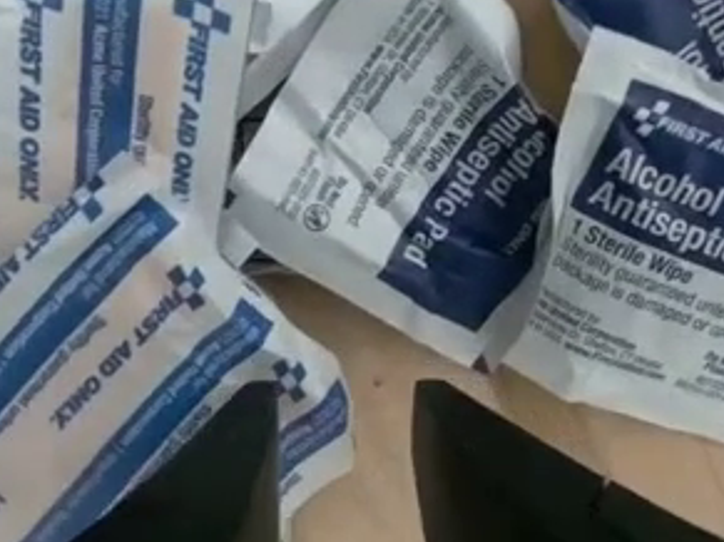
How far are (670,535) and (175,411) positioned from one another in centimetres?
5.5

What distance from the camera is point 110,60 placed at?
0.085 meters

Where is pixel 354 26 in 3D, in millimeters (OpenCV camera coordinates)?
(-1, -33, 108)

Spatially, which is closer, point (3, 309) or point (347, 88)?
point (3, 309)

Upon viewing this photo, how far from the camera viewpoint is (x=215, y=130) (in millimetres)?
91

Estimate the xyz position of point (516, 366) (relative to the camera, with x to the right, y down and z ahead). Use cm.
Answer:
(2.2, 1.4, 12.0)

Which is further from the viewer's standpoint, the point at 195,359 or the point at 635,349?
the point at 635,349

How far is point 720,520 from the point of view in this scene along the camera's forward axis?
128 millimetres

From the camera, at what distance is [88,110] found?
87 millimetres

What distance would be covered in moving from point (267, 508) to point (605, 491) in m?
0.032

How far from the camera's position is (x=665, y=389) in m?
0.119

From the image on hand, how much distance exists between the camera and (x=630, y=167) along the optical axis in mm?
107

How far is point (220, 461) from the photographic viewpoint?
0.079 m

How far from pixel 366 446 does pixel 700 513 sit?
0.052 meters

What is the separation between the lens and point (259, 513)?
0.249 ft

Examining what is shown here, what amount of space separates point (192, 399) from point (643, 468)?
7.2cm

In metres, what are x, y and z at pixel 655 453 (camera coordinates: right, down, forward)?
(0.044, 0.028, 0.127)

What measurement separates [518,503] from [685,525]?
14 mm

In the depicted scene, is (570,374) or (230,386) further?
(570,374)

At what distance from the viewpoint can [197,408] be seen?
3.73 inches

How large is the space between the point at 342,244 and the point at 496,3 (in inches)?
1.49
